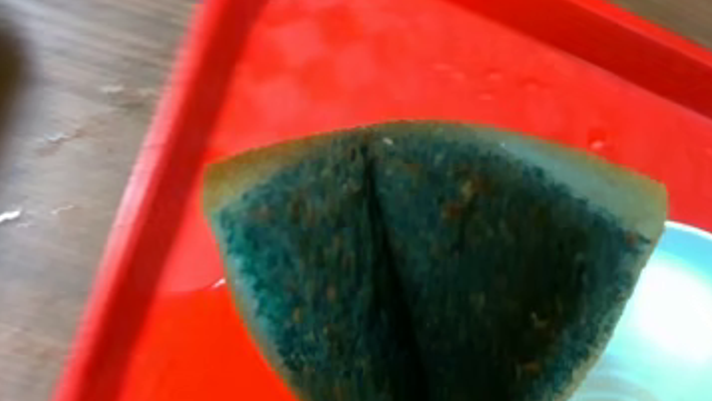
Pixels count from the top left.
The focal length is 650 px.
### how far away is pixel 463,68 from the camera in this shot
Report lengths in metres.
approx. 0.202 metres

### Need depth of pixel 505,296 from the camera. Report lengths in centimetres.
approx. 6.8 centimetres

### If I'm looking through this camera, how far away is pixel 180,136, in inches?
approx. 7.2 inches

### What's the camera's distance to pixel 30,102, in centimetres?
approx. 18.4 centimetres

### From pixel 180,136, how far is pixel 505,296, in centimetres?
approx. 13.5 centimetres

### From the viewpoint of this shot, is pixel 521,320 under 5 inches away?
yes

